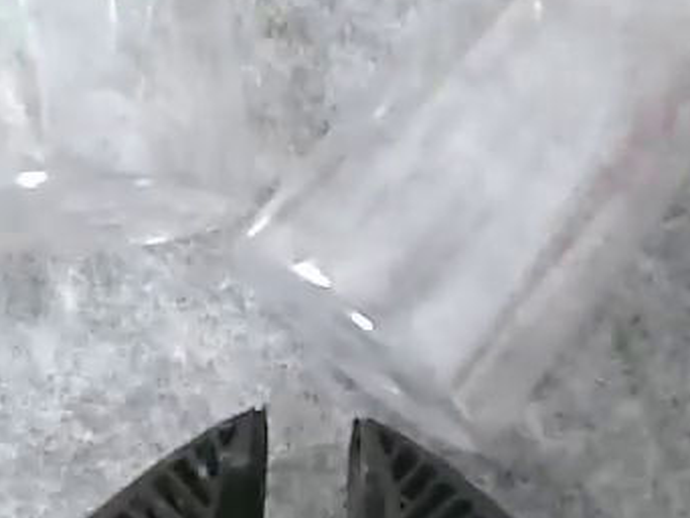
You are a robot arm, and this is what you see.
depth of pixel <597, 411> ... 14 cm
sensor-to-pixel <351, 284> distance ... 14 cm
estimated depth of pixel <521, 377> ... 14 cm
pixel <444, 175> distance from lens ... 14 cm
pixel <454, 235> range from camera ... 14 cm
